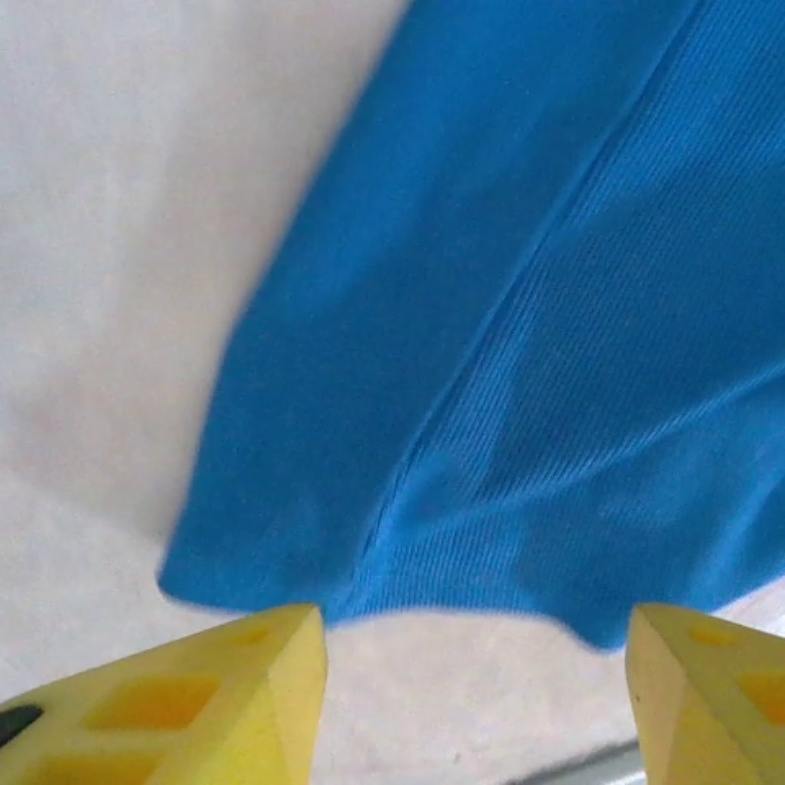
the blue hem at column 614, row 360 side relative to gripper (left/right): right
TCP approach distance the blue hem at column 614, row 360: 3.0 in
